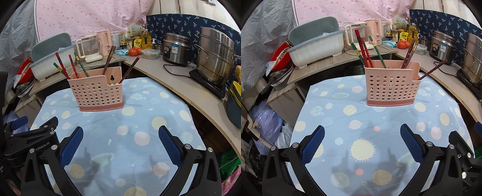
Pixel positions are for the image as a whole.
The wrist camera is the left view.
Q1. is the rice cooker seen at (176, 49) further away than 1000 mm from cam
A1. nope

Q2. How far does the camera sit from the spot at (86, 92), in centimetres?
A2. 30.4 cm

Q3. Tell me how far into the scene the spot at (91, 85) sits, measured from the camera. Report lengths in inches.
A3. 11.2 in

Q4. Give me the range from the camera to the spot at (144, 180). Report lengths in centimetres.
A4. 16.2 cm

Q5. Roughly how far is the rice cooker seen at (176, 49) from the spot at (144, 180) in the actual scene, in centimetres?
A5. 77.4 cm

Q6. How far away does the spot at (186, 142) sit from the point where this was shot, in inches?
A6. 8.7 in

